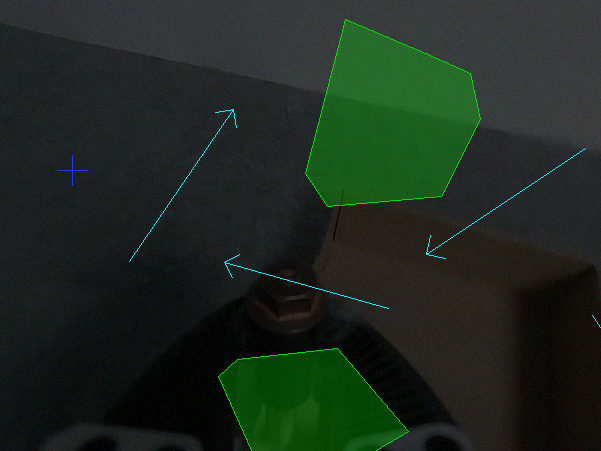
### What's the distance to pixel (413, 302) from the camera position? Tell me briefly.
Maybe 27.4 cm.

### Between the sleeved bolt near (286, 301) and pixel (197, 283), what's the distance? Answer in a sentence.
The distance is about 18.5 cm.

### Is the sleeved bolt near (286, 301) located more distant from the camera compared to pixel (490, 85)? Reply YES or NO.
NO

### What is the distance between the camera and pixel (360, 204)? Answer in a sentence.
It's 26.1 cm away.

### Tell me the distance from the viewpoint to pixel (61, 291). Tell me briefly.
Close to 26.4 cm.

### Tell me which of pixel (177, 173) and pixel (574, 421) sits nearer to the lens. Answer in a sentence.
It's pixel (574, 421).

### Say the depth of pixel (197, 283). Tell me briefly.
About 27.3 cm from the camera.

